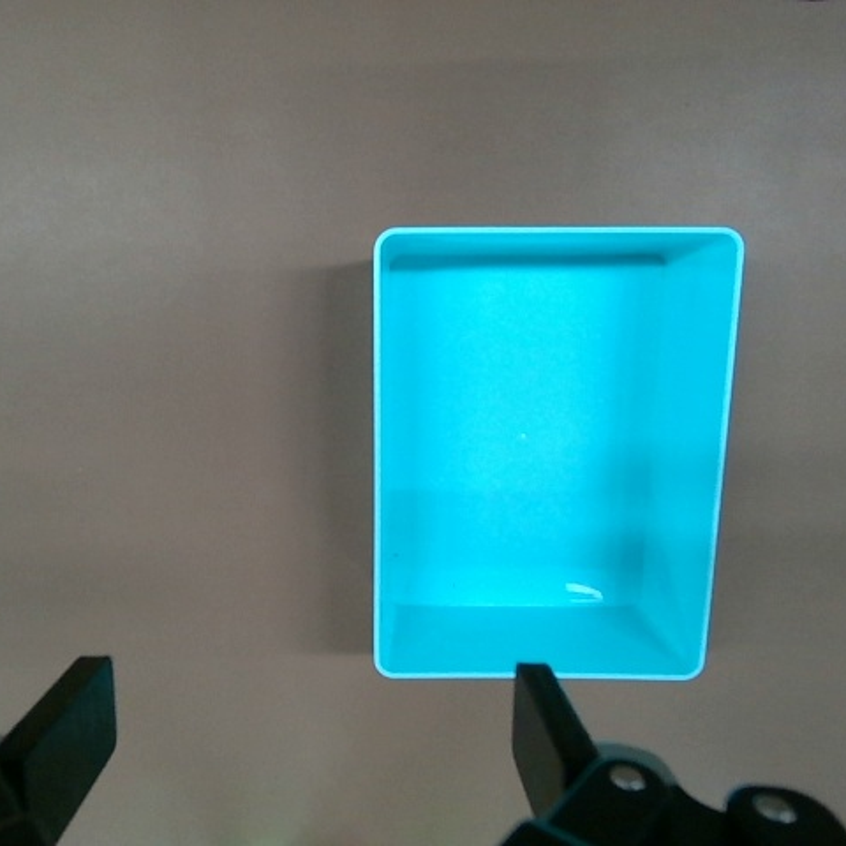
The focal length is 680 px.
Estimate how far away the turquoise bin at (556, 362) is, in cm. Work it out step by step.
Real size ≈ 25.6 cm
Opposite edges: (376, 453), (723, 453)
Apparent size = 723 - 376 = 347 px
Distance from the camera = focal length × real size / apparent size = 680 × 25.6 / 347 = 50.2 cm
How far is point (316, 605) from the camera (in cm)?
59.0
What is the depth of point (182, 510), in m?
0.58
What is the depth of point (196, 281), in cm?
54.7
